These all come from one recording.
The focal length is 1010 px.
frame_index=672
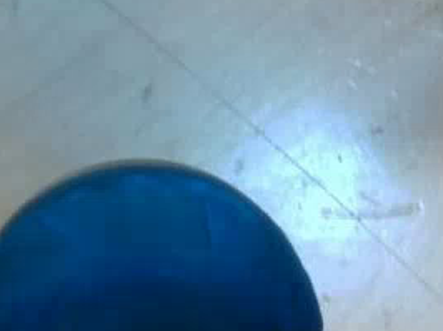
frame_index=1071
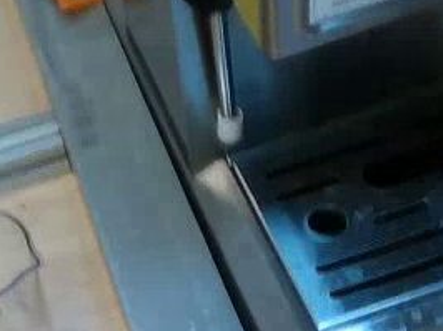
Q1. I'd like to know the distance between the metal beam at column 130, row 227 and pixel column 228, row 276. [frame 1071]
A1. 59 millimeters

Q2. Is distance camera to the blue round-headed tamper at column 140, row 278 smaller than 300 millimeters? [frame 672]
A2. yes

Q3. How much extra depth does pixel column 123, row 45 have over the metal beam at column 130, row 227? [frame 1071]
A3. 90 millimeters

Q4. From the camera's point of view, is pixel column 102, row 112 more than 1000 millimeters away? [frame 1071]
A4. no

